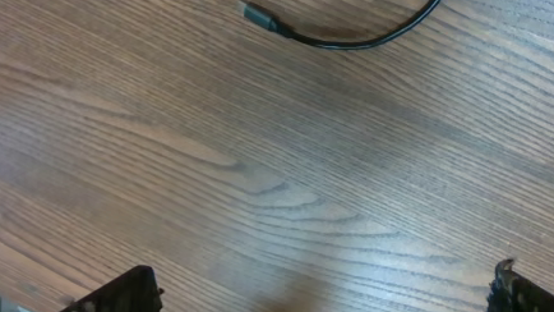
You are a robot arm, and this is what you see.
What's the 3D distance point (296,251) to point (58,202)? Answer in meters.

About 0.229 m.

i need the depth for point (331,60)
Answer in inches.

About 11.0 in.

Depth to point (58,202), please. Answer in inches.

About 16.1 in.

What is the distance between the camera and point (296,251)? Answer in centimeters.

About 34.3 cm.

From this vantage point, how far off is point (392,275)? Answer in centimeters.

About 32.2 cm.

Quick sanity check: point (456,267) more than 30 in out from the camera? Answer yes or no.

No.

